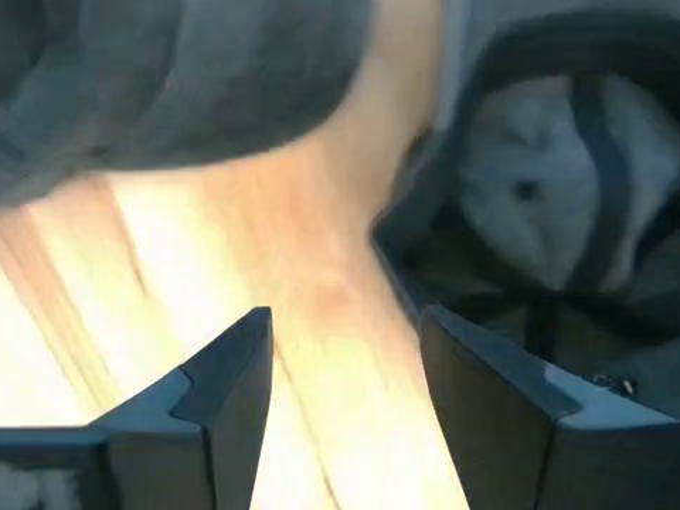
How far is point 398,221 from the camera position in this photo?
0.233 meters

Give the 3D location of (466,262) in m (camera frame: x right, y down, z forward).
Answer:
(0.066, 0.004, 0.243)

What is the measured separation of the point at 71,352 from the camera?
9.32 inches

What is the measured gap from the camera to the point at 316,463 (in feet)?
0.851

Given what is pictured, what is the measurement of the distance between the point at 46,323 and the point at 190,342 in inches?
3.03

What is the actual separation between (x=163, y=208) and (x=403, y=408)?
0.166 meters

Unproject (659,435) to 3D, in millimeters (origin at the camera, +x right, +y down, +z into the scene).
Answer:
(30, 17, 45)

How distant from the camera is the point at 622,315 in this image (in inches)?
9.81

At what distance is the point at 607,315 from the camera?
25.0cm

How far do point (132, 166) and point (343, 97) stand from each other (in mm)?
108

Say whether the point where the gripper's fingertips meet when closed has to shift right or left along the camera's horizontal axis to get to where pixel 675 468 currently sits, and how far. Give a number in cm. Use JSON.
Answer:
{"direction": "right", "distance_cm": 2.6}

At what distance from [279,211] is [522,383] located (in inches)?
6.82

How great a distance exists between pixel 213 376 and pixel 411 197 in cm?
17.5

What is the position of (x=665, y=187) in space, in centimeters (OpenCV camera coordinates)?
(16.1, -3.3, 23.6)

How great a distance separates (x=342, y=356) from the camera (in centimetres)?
24.6

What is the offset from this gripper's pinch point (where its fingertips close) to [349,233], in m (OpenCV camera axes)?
(0.000, -0.030, 0.123)

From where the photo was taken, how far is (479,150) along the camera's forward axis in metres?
0.230

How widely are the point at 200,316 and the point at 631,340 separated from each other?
0.227 meters

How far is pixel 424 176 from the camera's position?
22.6 cm

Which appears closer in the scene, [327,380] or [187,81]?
[187,81]

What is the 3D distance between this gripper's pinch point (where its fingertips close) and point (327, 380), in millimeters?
148

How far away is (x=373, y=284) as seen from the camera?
0.785 feet

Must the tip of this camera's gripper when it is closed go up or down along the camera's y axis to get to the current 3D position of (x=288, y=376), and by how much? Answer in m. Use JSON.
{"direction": "down", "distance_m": 0.047}
